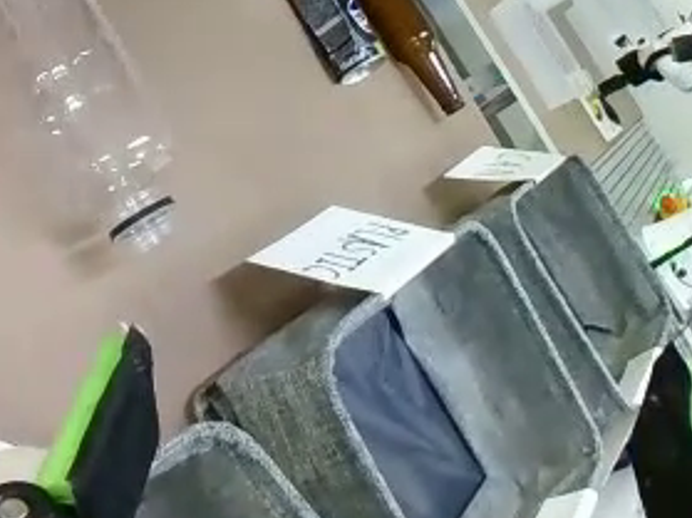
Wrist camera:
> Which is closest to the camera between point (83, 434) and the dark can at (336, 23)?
point (83, 434)
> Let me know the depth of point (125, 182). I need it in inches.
21.6 in
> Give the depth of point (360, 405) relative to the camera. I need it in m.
0.614 m
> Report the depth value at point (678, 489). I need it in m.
0.121 m
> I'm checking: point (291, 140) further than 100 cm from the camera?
no
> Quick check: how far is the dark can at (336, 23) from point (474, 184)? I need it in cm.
20.9 cm
